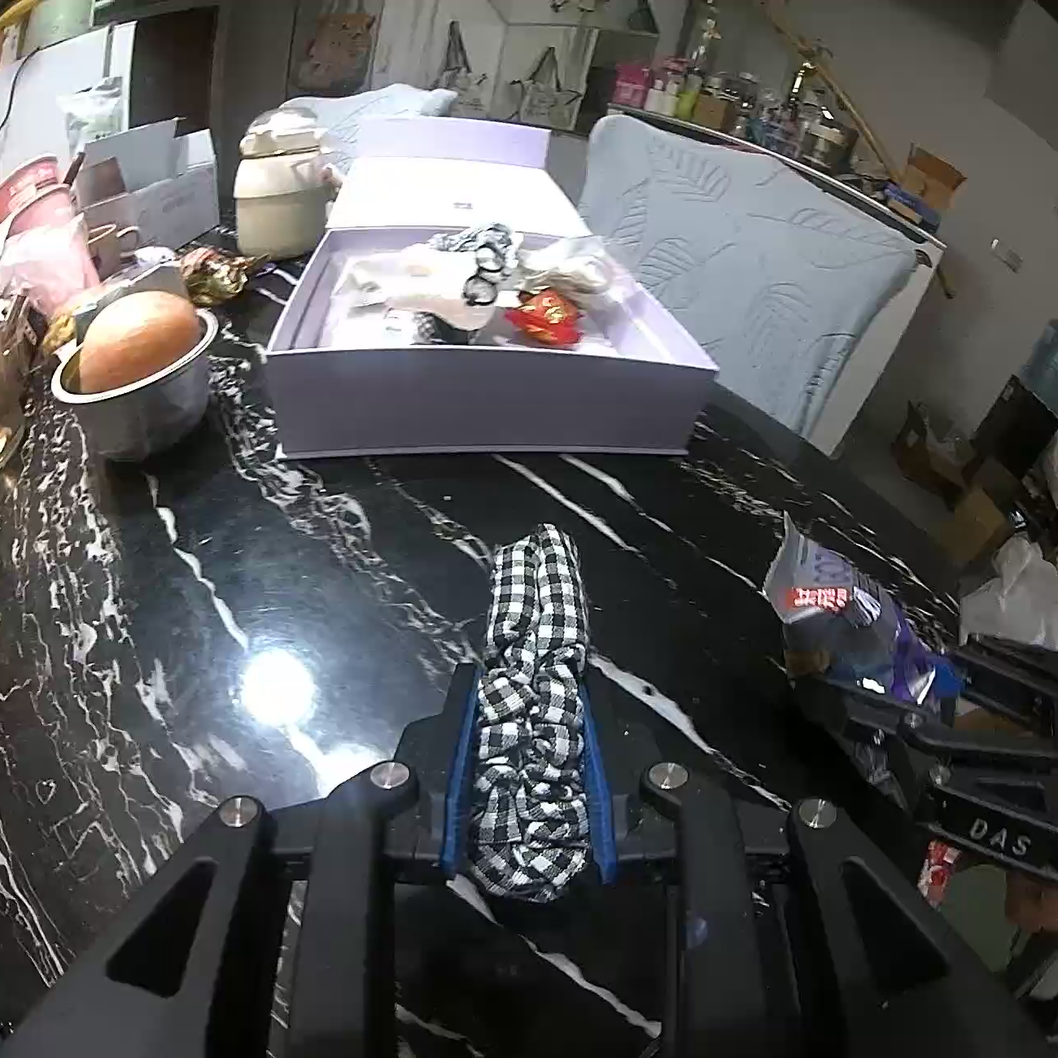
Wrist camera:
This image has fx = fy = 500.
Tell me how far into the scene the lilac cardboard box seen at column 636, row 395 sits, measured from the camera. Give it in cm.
I'd say 23.9cm.
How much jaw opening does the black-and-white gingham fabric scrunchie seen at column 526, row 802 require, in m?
About 0.022m across.
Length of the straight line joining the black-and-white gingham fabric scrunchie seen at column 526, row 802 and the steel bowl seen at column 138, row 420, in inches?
My estimate is 9.2in.
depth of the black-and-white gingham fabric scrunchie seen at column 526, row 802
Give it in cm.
It's about 9.3cm away.
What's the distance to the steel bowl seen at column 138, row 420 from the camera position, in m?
Roughly 0.180m.
